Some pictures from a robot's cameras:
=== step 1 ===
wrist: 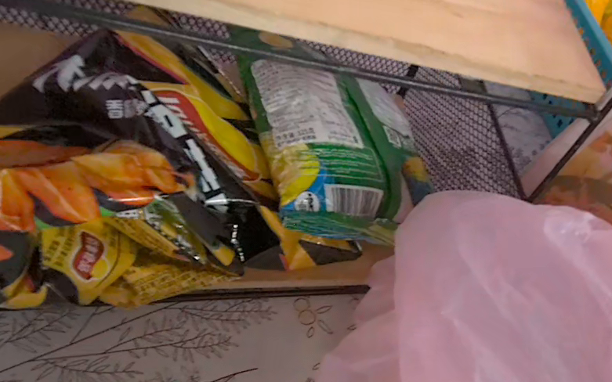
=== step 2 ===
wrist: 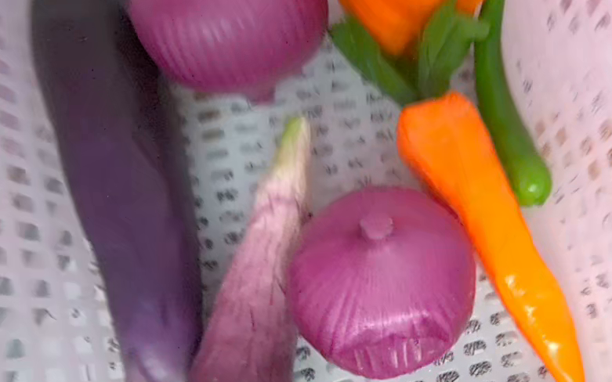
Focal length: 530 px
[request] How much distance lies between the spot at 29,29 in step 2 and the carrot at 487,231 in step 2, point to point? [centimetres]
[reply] about 19.1 cm
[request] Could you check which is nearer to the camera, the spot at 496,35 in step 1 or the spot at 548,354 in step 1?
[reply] the spot at 548,354 in step 1
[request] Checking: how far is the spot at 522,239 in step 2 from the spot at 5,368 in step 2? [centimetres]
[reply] about 18.8 cm
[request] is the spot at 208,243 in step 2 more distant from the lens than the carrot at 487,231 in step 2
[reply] yes
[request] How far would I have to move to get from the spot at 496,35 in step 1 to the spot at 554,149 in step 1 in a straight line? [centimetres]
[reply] about 7.8 cm
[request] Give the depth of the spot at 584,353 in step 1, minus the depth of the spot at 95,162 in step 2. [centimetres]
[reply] -10.2 cm
